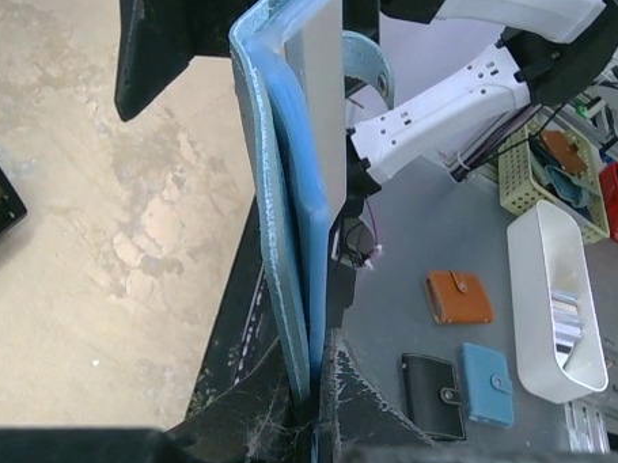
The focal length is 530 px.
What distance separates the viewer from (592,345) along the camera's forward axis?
2.493 ft

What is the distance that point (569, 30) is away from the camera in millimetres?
479

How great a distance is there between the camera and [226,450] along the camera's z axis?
0.215 feet

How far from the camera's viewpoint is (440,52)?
32.71 inches

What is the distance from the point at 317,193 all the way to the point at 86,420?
1.521 ft

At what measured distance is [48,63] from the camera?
680 mm

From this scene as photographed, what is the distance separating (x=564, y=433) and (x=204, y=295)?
0.554m

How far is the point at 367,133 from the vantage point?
61.3cm

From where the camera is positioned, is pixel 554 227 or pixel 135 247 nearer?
pixel 135 247

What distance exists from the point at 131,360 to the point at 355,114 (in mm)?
552

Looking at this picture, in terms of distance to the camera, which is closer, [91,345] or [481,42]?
[91,345]

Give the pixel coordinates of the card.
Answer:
[314,86]

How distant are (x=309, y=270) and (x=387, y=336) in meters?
0.597

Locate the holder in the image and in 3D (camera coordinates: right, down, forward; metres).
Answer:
(291, 207), at (-0.003, -0.005, 0.110)

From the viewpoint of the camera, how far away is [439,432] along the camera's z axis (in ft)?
2.026

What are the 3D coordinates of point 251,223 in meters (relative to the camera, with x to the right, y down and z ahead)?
(-0.073, -0.010, 0.695)

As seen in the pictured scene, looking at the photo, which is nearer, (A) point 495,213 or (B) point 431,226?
(B) point 431,226

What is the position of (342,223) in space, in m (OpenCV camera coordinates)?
(0.049, -0.011, 0.752)

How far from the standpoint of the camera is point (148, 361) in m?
0.537
